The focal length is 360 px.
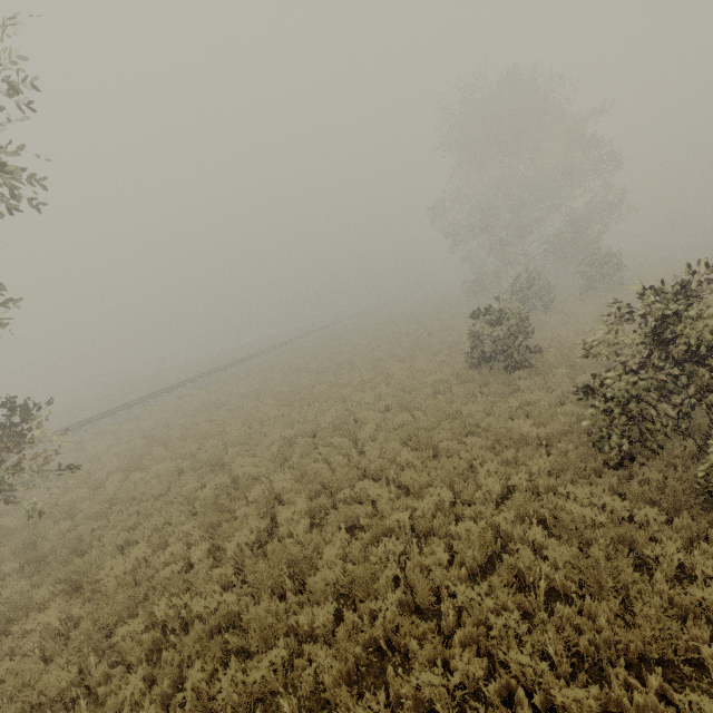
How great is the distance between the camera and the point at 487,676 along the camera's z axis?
4.39m

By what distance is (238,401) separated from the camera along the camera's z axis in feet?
65.5

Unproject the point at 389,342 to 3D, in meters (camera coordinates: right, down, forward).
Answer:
(2.29, -0.97, 24.89)

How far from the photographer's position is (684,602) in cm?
445

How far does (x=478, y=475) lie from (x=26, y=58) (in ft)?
35.6

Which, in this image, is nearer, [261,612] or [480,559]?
[261,612]

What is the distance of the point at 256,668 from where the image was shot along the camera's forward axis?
4730 millimetres

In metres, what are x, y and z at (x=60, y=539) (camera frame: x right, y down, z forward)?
(-8.17, 5.06, 9.85)

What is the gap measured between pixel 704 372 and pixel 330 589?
24.8ft

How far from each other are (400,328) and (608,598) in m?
27.3

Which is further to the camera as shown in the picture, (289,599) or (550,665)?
(289,599)

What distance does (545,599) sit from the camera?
16.8 ft

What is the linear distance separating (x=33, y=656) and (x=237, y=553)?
3346 mm

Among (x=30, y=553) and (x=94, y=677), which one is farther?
(x=30, y=553)

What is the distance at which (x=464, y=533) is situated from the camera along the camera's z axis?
6082mm

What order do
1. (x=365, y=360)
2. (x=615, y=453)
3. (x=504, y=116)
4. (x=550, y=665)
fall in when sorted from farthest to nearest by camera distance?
(x=504, y=116), (x=365, y=360), (x=615, y=453), (x=550, y=665)

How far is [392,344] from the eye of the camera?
2375cm

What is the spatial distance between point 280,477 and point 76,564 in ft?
15.3

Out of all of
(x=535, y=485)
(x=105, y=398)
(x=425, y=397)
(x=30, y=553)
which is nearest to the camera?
(x=535, y=485)

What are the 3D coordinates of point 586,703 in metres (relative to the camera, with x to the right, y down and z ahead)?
(2.33, 3.52, 3.61)

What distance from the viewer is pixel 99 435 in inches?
800

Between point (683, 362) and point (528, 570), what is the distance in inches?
187

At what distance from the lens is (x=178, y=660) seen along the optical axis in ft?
16.8
